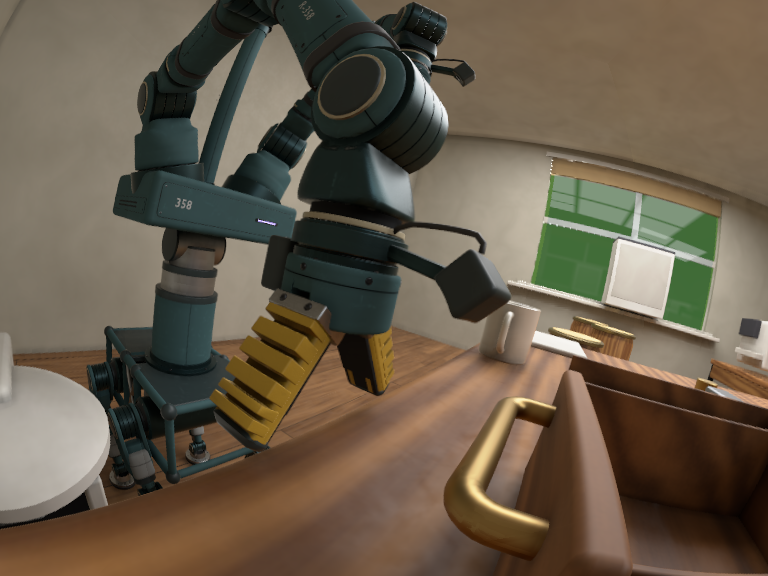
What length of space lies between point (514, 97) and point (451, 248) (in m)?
1.971

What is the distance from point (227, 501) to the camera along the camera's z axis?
11.6cm

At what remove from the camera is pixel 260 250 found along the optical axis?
2.416 meters

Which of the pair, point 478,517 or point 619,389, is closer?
point 478,517

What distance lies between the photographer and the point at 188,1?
1.230 m

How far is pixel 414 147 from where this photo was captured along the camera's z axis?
0.180 m

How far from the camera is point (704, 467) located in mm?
112

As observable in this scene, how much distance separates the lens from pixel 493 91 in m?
2.698

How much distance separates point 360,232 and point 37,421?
2.074 feet

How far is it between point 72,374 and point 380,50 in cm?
189.0

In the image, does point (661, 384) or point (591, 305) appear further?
point (591, 305)

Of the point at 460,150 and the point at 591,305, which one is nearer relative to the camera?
the point at 591,305

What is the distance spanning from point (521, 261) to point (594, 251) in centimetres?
96.1

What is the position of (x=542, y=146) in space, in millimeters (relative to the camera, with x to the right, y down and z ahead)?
(1939, -1731, 3487)

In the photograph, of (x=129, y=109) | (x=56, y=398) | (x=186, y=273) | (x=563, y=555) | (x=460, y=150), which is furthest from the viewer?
(x=460, y=150)

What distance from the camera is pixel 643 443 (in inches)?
5.39

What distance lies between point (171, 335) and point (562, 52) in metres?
2.834

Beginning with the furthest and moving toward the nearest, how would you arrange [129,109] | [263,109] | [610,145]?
[610,145] → [263,109] → [129,109]

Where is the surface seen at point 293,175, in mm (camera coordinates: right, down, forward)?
(-728, -905, 2498)

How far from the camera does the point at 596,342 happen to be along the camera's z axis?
1.743m

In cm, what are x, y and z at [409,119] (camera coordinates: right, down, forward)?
(1.3, -8.9, 15.9)

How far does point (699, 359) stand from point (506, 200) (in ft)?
10.083

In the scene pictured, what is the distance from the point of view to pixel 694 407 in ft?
0.454
